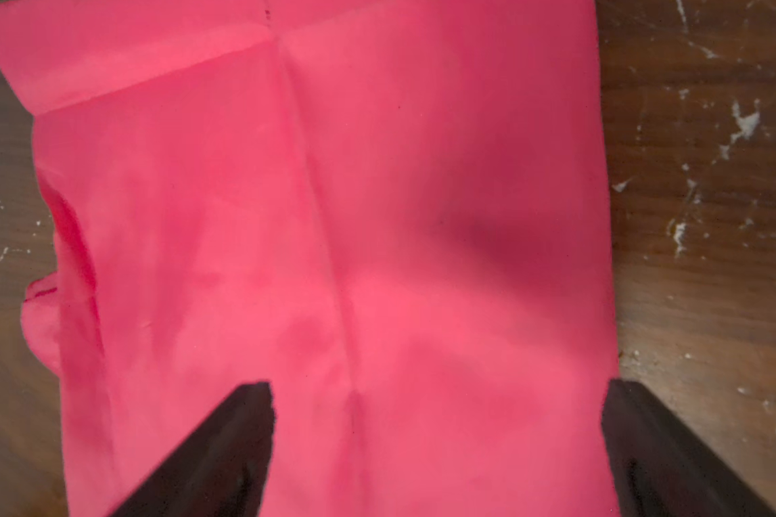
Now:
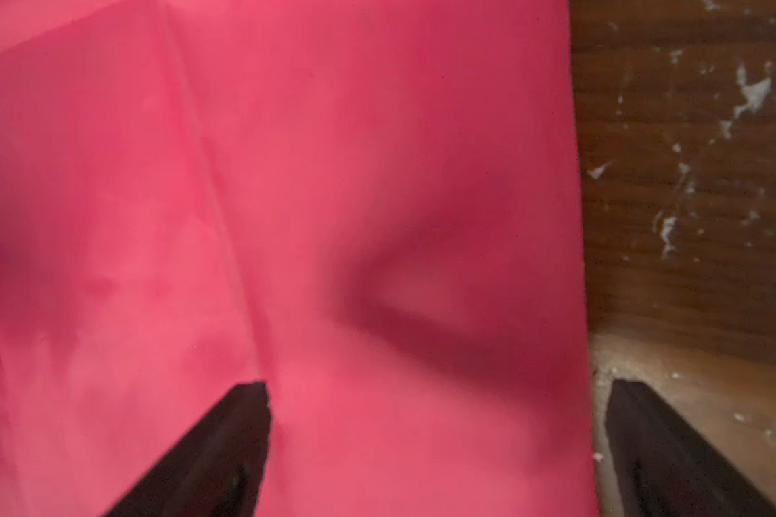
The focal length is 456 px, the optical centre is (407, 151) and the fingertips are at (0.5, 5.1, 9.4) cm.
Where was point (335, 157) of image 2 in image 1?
[415, 171]
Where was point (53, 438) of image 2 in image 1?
[151, 414]
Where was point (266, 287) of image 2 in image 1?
[353, 278]
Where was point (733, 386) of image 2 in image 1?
[736, 364]
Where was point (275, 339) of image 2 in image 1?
[359, 320]
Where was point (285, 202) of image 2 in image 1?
[372, 207]
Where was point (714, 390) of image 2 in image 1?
[720, 367]
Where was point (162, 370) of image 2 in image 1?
[259, 349]
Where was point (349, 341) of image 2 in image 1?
[421, 320]
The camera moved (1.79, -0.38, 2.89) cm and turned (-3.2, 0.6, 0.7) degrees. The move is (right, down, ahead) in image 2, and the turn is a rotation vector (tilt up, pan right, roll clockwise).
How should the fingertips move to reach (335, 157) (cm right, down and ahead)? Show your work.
Same point in image 1: (415, 171)
Lens distortion: small
With the camera's turn undone = (415, 171) rotated by (3.2, -0.6, -0.7) degrees = (410, 145)
Shift in x = 410 - 335 = 75 px
Pixels from centre = 410 - 407 = 3 px
Depth = (focal length × move right - pixels from centre × move ahead) / shift = (456 × 1.79 - 3 × 2.89) / 75 = (816.24 - 8.67) / 75 = 807.57 / 75 = 10.8 cm
Right of the camera = (x - centre x) × depth / focal length = (335 - 407) × 10.8 / 456 = -1.7 cm
Down from the camera = (y - centre y) × depth / focal length = (157 - 151) × 10.8 / 456 = 0.1 cm
From the fingertips = (right, down, depth) - fingertips = (-1.7, 0.1, 10.8) - (0.5, 5.1, 9.4) = (-2.2, -5.0, 1.4) cm
Would closing now pinch that exact spot? no
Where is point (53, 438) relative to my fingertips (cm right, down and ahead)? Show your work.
Same point in image 1: (151, 414)
Lens distortion: small
With the camera's turn undone = (151, 414) rotated by (3.2, -0.6, -0.7) degrees = (156, 385)
Shift in x = 156 - 53 = 103 px
Pixels from centre = 156 - 407 = -251 px
Depth = (focal length × move right - pixels from centre × move ahead) / shift = (456 × 1.79 - (-251) × 2.89) / 103 = (816.24 - (-725.39)) / 103 = 1541.63 / 103 = 15.0 cm
Right of the camera ≈ -11.8 cm
Down from the camera ≈ 8.9 cm
From the fingertips = (right, down, depth) - fingertips = (-11.8, 8.9, 15.0) - (0.5, 5.1, 9.4) = (-12.3, 3.8, 5.6) cm
Would closing now pinch that exact spot? no
